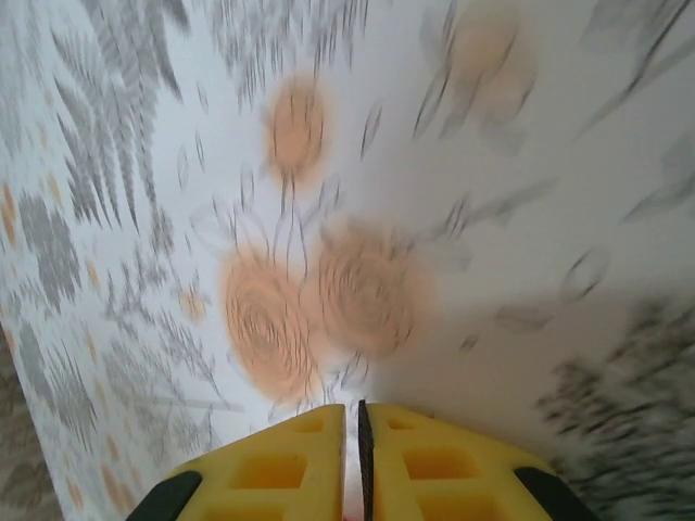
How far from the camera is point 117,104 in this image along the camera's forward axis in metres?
0.156

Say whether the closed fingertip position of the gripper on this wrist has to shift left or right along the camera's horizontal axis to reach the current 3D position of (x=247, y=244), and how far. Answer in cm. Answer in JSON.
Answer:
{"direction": "left", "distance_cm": 3.0}

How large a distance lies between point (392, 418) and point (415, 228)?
0.120 ft

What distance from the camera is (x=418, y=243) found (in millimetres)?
80

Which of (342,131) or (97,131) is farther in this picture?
(97,131)

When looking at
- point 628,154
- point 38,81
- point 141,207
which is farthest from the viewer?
point 38,81

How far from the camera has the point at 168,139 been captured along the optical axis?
136 millimetres

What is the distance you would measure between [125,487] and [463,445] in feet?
1.005

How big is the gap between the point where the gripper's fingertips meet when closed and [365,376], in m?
0.010

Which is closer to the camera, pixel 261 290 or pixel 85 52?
pixel 261 290

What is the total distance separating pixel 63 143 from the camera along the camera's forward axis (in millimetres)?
210

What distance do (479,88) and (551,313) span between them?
1.44 inches

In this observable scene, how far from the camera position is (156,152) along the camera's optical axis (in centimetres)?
14.4

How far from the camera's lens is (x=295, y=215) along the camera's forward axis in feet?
0.334

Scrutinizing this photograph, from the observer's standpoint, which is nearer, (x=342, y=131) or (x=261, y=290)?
(x=342, y=131)

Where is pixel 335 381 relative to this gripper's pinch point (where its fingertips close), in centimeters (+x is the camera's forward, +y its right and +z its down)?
(1.3, -0.5, -0.5)

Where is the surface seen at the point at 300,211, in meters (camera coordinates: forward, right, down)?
(0.100, -0.012, -0.012)

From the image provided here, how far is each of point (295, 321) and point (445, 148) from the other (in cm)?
6.1

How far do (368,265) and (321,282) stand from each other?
1.6 cm

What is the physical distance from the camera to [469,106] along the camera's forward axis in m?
0.067

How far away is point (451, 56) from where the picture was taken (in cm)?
6.7

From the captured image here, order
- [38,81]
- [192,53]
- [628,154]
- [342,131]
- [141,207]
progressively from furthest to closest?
1. [38,81]
2. [141,207]
3. [192,53]
4. [342,131]
5. [628,154]

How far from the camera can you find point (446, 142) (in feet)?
0.234

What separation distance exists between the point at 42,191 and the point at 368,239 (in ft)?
0.859

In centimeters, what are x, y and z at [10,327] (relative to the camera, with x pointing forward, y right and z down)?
(50.8, -41.3, 8.1)

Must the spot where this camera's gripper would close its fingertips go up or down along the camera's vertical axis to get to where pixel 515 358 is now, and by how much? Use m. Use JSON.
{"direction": "up", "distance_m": 0.019}

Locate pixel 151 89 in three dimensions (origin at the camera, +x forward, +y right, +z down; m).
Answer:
(0.136, -0.065, -0.055)
